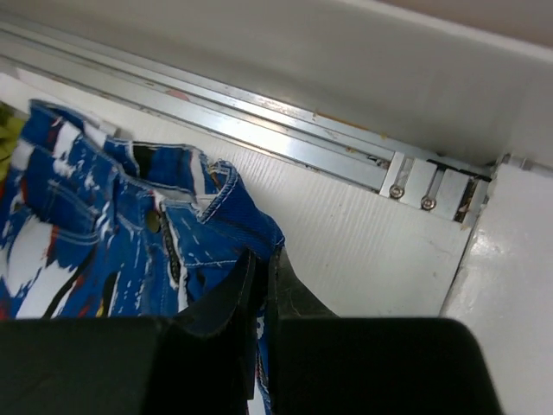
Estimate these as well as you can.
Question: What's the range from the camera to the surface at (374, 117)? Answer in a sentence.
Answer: It's about 30.5cm away.

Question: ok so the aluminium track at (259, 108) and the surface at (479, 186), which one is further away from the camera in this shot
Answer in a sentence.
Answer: The aluminium track at (259, 108), it's more distant.

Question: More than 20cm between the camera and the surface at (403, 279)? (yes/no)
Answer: yes

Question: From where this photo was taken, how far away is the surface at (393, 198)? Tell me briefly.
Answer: Approximately 31.3cm.

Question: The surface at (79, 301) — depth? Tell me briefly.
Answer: Roughly 33.5cm.

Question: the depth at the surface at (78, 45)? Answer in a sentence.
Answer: That's 39.4cm.

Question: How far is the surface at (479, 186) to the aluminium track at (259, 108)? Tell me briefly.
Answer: Straight line: 22.0cm.

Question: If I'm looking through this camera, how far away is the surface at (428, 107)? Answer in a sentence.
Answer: The camera is 26.3cm from the surface at (428, 107).

